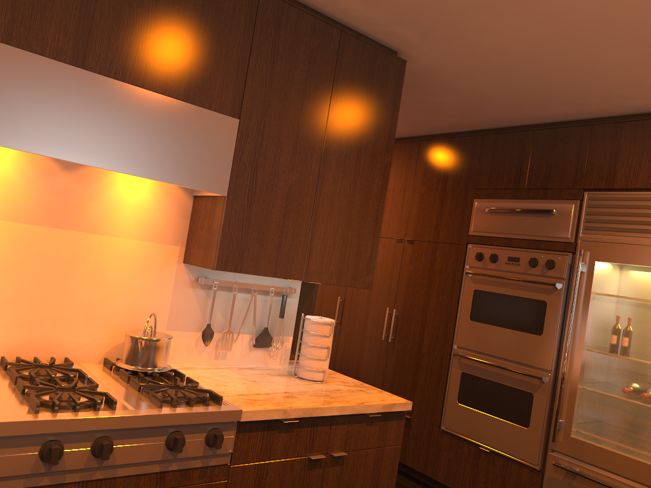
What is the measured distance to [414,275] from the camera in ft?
14.1

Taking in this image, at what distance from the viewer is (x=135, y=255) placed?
238 centimetres

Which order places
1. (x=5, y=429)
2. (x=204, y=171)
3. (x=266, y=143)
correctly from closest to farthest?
1. (x=5, y=429)
2. (x=204, y=171)
3. (x=266, y=143)

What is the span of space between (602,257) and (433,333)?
1312mm

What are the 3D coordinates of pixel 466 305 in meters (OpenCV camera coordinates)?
(0.97, 0.42, 3.89)

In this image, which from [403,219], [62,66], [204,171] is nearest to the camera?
[62,66]

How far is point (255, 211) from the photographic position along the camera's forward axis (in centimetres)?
238

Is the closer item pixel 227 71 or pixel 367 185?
pixel 227 71

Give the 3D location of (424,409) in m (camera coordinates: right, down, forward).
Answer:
(0.72, 1.19, 4.05)

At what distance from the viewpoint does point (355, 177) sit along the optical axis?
8.90ft

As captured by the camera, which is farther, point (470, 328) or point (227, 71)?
point (470, 328)

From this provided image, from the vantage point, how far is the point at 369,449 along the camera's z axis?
242 cm

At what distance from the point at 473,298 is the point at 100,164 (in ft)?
8.82

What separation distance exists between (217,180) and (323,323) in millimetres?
840

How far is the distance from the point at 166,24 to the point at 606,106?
244cm

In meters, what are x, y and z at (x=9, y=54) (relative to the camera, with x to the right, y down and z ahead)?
(-0.99, -0.59, 1.77)

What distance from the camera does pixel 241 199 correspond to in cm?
233

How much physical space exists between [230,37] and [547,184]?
2259mm

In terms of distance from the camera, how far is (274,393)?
2.29 meters

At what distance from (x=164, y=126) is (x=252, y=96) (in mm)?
414

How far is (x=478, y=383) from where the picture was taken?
3735 mm

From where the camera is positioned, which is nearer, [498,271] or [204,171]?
[204,171]

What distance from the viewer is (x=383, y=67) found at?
2.77 meters
